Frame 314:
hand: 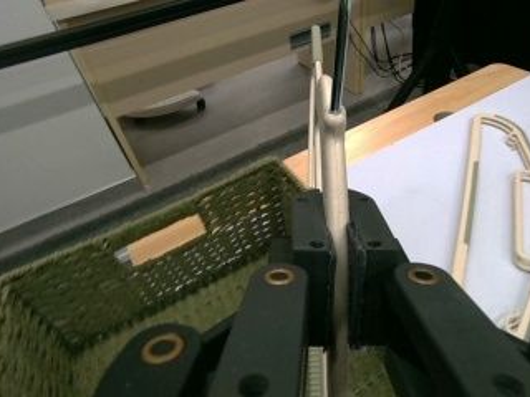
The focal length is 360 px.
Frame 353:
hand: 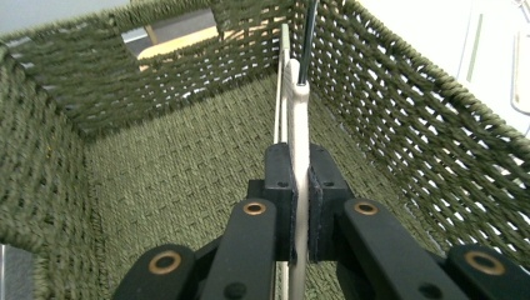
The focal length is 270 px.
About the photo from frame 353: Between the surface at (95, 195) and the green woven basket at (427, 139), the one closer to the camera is the green woven basket at (427, 139).
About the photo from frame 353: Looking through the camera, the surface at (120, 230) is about 23.4 cm away.
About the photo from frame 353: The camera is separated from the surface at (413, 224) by 22.4 cm.
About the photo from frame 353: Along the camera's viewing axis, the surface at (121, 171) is 26.3 cm out.
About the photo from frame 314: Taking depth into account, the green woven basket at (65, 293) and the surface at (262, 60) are 137.6 cm apart.
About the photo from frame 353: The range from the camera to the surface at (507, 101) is 29.7 cm.
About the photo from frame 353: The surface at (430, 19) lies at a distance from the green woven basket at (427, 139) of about 29.7 cm.
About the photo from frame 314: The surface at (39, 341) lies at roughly 31.2 cm from the camera.
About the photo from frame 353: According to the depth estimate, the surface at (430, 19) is 38.7 cm from the camera.
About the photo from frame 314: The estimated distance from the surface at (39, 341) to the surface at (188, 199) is 16.9 cm.
